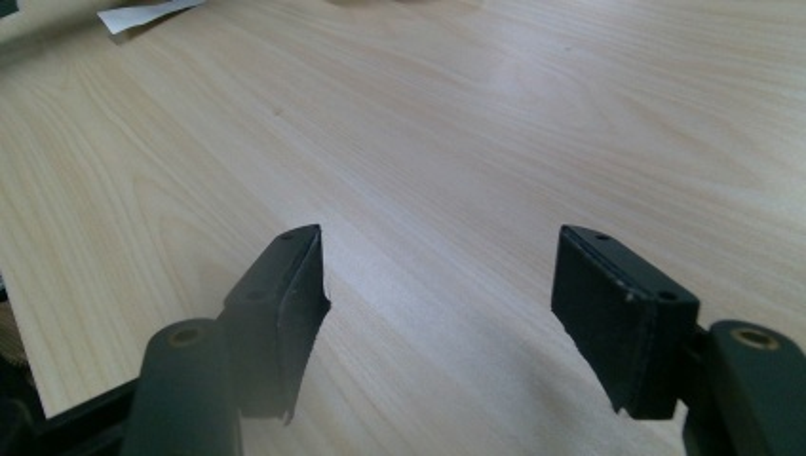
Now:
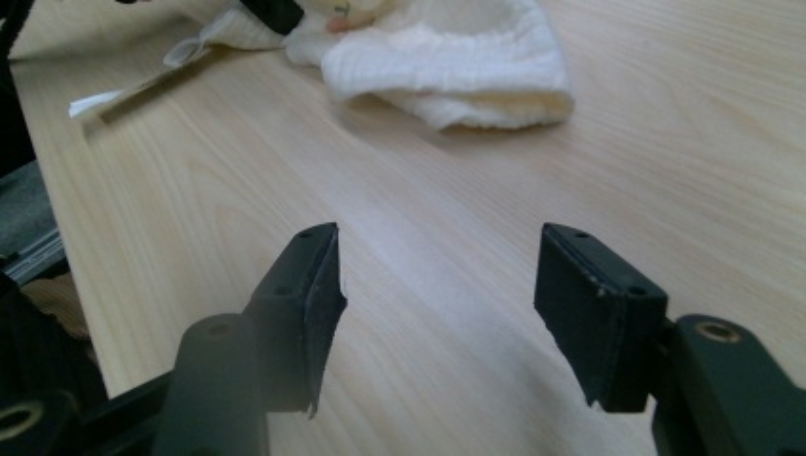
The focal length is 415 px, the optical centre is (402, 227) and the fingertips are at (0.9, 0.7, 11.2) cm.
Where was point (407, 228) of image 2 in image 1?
[349, 230]
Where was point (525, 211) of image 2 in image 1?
[457, 207]
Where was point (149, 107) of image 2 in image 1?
[92, 123]
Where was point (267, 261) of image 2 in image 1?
[215, 270]
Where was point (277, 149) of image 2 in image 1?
[222, 160]
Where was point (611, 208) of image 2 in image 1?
[535, 200]
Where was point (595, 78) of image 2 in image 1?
[522, 82]
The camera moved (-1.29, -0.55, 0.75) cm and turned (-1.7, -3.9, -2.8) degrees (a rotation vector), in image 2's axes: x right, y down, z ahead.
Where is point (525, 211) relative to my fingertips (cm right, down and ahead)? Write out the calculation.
Match in image 1: (457, 207)
Lens distortion: small
Without the rotation = (457, 207) rotated by (1.7, 3.9, 2.8) degrees = (487, 198)
Disparity in x = 487 − 525 = -38 px
Pixels from centre = 487 − 402 = 85 px
Depth = (focal length × move right − pixels from centre × move ahead) / disparity = (415 × (-1.29) − 85 × 0.75) / (-38) = (-535.35 − 63.75) / (-38) = -599.1 / (-38) = 15.8 cm
Right of the camera = (x − centre x) × depth / focal length = (525 − 402) × 15.8 / 415 = 4.7 cm
Down from the camera = (y − centre y) × depth / focal length = (211 − 227) × 15.8 / 415 = -0.6 cm
From the fingertips = (right, down, depth) − fingertips = (4.7, -0.6, 15.8) − (0.9, 0.7, 11.2) = (3.8, -1.3, 4.6) cm
If I closed now, would that point be between the fingertips? no
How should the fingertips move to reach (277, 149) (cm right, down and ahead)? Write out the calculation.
Match in image 1: (222, 160)
Lens distortion: small
Without the rotation = (222, 160) rotated by (1.7, 3.9, 2.8) degrees = (257, 141)
Disparity in x = 257 − 277 = -20 px
Pixels from centre = 257 − 402 = -145 px
Depth = (focal length × move right − pixels from centre × move ahead) / disparity = (415 × (-1.29) − (-145) × 0.75) / (-20) = (-535.35 − (-108.75)) / (-20) = -426.6 / (-20) = 21.3 cm
Right of the camera = (x − centre x) × depth / focal length = (277 − 402) × 21.3 / 415 = -6.4 cm
Down from the camera = (y − centre y) × depth / focal length = (149 − 227) × 21.3 / 415 = -4.0 cm
From the fingertips = (right, down, depth) − fingertips = (-6.4, -4.0, 21.3) − (0.9, 0.7, 11.2) = (-7.3, -4.7, 10.1) cm
If I closed now, would that point be between the fingertips? no
